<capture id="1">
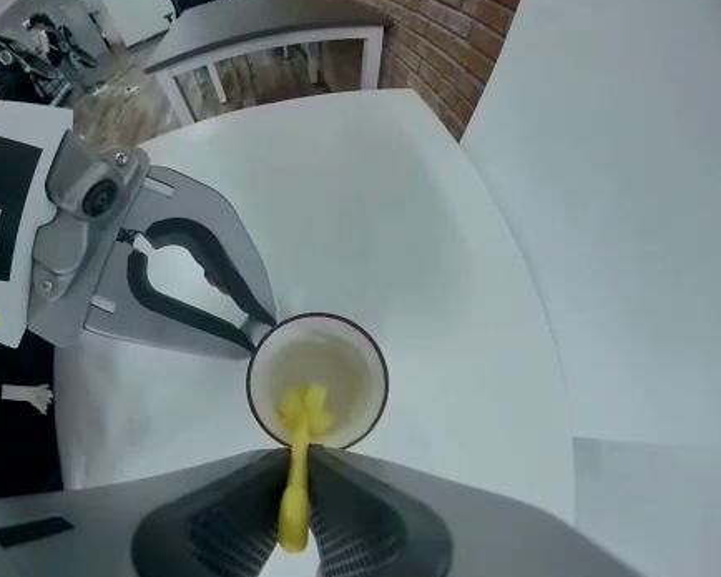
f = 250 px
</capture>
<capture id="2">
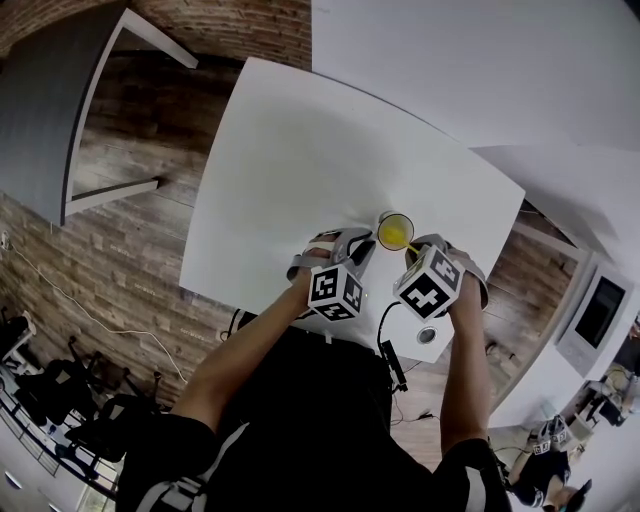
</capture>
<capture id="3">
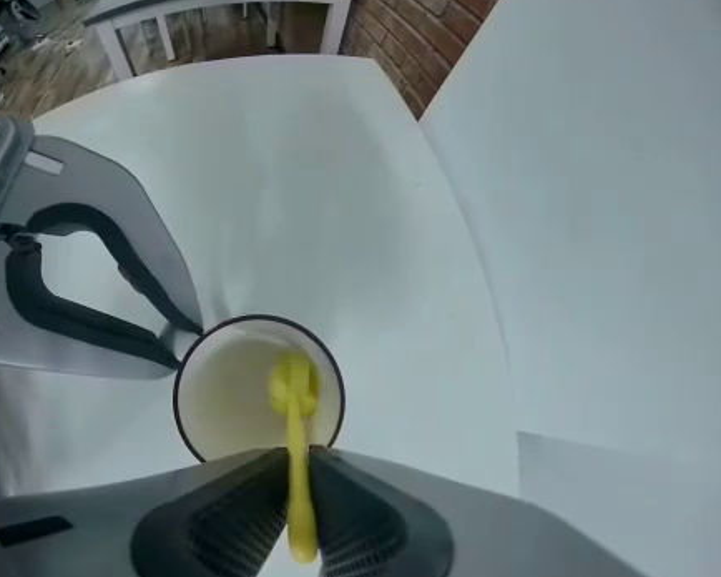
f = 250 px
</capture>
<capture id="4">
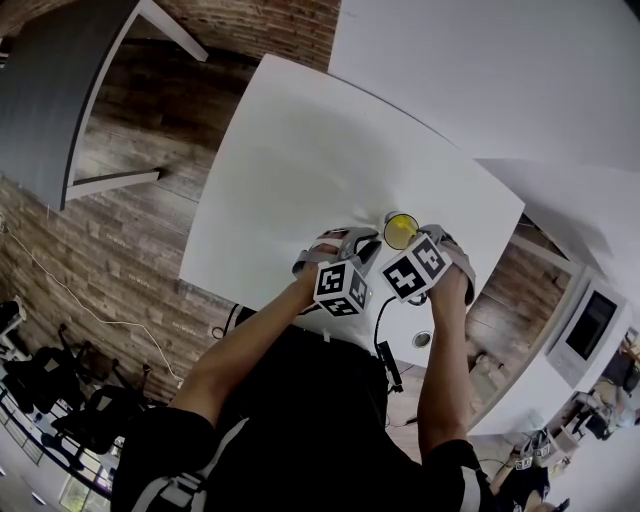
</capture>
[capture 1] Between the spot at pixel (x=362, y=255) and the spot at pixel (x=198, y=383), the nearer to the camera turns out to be the spot at pixel (x=198, y=383).
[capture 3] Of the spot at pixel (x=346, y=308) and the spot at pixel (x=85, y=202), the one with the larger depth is the spot at pixel (x=346, y=308).
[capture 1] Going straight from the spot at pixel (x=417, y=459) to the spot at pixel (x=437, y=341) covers 11 cm.
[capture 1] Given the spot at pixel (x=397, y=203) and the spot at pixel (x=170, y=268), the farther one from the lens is the spot at pixel (x=397, y=203).
